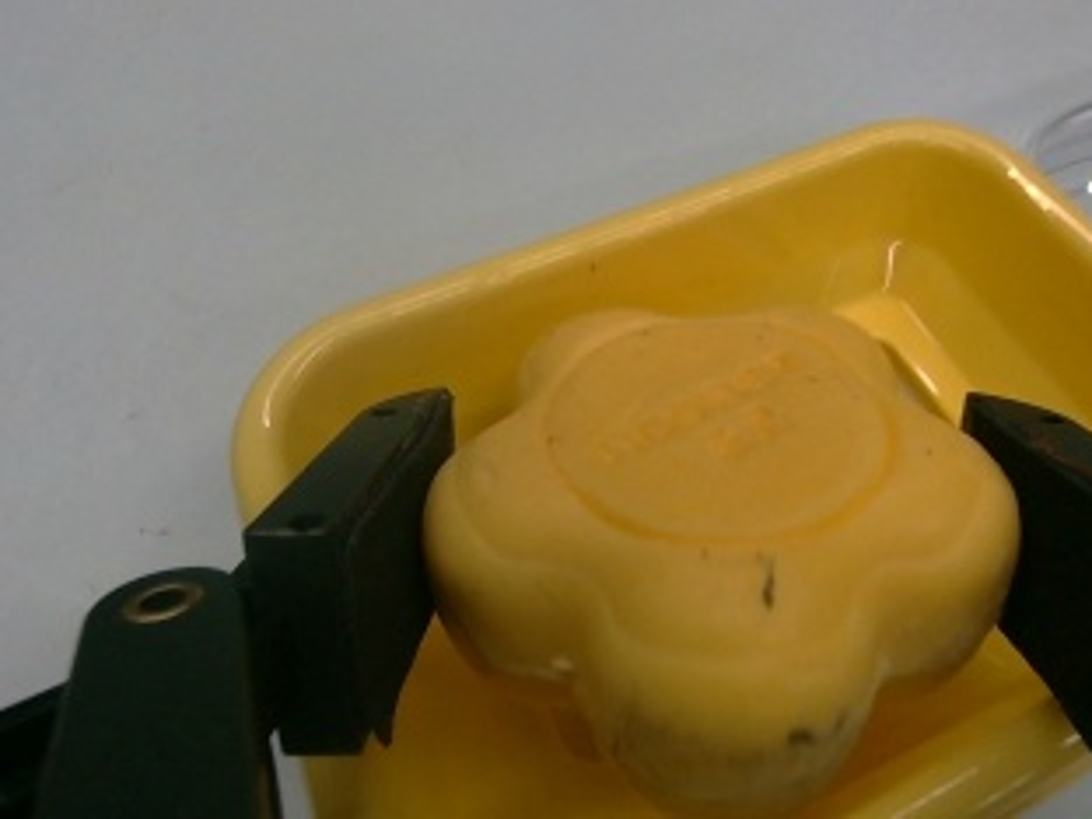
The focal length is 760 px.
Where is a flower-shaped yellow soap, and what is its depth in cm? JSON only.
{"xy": [719, 530], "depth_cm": 6.7}
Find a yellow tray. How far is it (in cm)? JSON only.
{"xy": [904, 229], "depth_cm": 13.7}
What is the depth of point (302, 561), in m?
0.064
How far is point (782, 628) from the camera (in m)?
0.063
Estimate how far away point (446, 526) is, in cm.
7.5
